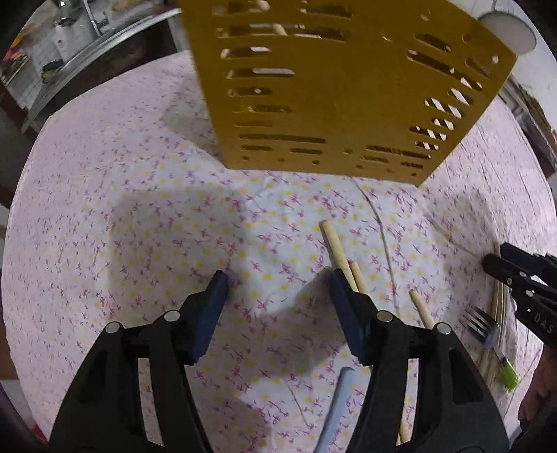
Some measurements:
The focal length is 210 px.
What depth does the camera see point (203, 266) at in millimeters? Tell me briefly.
It's roughly 112 millimeters from the lens.
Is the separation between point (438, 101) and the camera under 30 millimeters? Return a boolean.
false
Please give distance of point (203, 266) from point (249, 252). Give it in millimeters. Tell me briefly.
My estimate is 28 millimeters.
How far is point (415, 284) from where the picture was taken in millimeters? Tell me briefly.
Looks like 110 millimeters.
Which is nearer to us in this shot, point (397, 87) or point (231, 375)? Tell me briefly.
Should be point (397, 87).
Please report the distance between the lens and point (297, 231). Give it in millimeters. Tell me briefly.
Its depth is about 121 millimeters.
